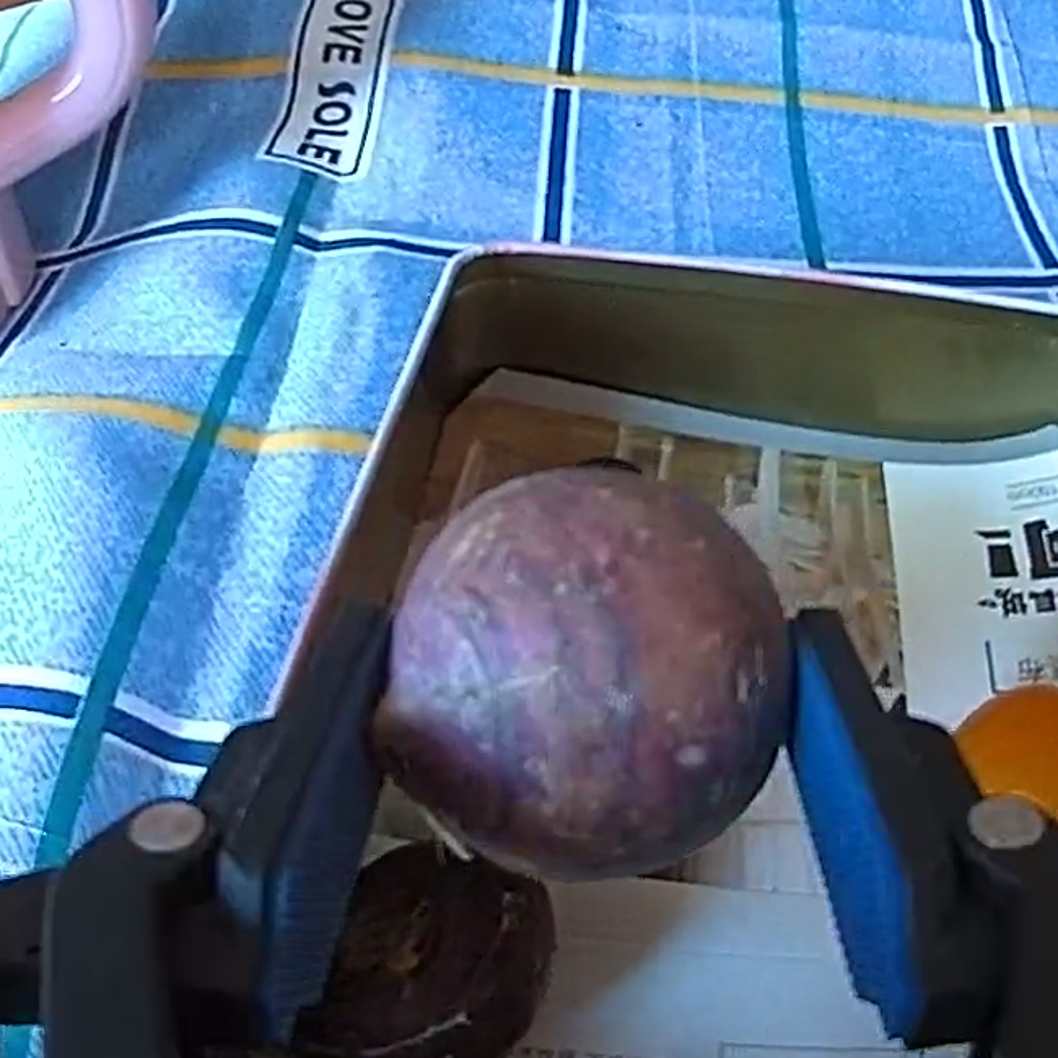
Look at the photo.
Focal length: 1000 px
**Question:** If y coordinates were measured upward from the bottom edge of the photo, which of the dark brown fruit at (x=438, y=969) or the purple round fruit at (x=593, y=690) would have the larger y?
**Answer:** the purple round fruit

**Question:** A scan reads the image's pixels row by row starting from the top. Which does it reach first, the dark brown fruit at (x=438, y=969) or the purple round fruit at (x=593, y=690)?
**Answer:** the purple round fruit

